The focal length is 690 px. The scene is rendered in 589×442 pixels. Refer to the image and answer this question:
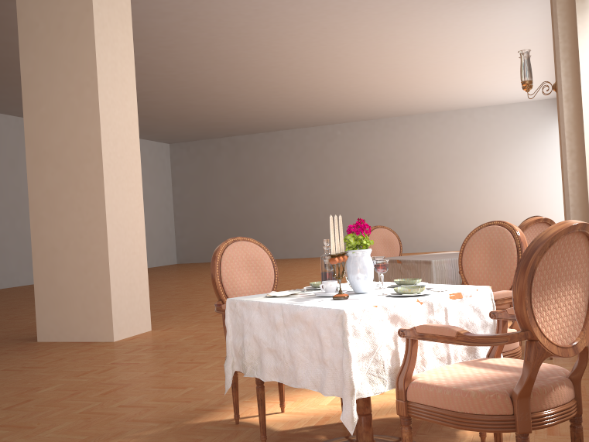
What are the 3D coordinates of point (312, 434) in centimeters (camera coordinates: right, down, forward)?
(8, 99, 317)

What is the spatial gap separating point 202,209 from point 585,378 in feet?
62.6

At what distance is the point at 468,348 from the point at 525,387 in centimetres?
61

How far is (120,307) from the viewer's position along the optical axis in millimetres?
6510

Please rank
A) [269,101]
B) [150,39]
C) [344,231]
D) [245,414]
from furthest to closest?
[344,231]
[269,101]
[150,39]
[245,414]

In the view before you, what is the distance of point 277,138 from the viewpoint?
21482mm

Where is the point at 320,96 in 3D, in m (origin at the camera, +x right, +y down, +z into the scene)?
(0.60, -2.93, 16.19)

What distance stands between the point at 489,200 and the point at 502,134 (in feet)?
6.08

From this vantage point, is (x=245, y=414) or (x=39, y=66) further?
(x=39, y=66)

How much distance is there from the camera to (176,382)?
4449mm

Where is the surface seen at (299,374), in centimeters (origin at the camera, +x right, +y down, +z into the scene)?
(2, 56, 249)

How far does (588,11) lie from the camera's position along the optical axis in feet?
16.5

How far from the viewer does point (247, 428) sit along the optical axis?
333 centimetres

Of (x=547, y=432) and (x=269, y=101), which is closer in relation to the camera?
(x=547, y=432)

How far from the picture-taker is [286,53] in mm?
11975

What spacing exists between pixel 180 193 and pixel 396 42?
12.4m

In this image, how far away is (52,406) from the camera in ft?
13.1

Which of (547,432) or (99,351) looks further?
(99,351)

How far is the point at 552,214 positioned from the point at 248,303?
57.7 ft

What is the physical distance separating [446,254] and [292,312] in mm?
3071

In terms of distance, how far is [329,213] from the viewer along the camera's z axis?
68.7 feet

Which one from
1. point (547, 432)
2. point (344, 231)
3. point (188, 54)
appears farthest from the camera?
point (344, 231)

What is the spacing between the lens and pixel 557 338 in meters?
2.07
